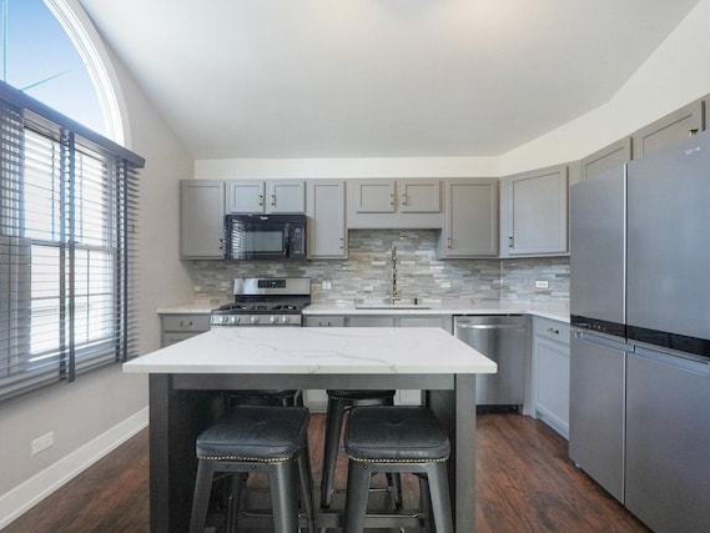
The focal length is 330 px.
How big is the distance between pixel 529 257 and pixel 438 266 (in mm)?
875

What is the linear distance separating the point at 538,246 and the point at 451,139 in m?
1.30

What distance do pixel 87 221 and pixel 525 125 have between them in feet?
11.7

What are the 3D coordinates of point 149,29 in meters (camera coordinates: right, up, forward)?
(-1.43, 1.65, 2.34)

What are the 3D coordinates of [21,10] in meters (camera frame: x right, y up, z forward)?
(-1.91, 1.47, 1.94)

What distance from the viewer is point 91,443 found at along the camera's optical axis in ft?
7.27

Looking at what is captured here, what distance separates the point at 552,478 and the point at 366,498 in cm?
153

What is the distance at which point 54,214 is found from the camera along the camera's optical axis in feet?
6.51

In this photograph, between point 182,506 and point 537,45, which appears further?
point 537,45

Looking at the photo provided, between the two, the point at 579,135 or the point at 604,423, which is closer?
the point at 604,423

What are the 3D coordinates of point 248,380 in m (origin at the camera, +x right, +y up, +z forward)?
(-0.38, -0.41, 1.20)

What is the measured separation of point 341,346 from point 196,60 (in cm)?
249

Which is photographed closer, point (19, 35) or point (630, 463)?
point (630, 463)

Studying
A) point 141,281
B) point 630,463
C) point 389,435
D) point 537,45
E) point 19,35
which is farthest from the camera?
point 141,281

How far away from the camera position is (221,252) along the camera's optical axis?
3.34 metres

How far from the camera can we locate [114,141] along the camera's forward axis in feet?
8.01

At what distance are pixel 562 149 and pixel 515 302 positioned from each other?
4.94ft

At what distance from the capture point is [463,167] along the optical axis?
3518 mm

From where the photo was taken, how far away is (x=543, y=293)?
3213 millimetres

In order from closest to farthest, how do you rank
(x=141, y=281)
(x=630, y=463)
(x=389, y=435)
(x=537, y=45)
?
1. (x=389, y=435)
2. (x=630, y=463)
3. (x=537, y=45)
4. (x=141, y=281)

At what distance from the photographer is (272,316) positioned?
292 cm

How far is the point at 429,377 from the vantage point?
46.5 inches

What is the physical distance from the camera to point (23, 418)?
1.79 meters
